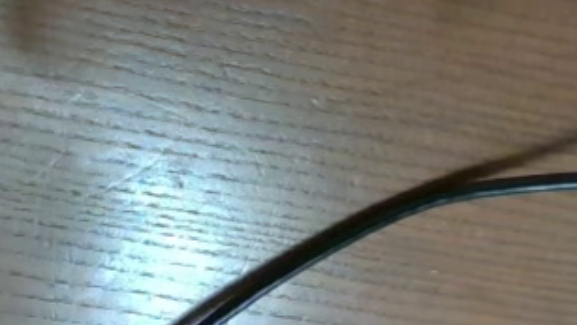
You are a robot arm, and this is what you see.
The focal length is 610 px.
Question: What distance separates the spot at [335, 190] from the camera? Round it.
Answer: 17 cm

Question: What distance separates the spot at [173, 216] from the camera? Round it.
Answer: 16 cm

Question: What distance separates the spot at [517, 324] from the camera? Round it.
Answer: 20 cm

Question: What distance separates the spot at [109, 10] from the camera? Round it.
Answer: 14 cm

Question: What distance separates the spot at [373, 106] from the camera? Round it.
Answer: 16 cm

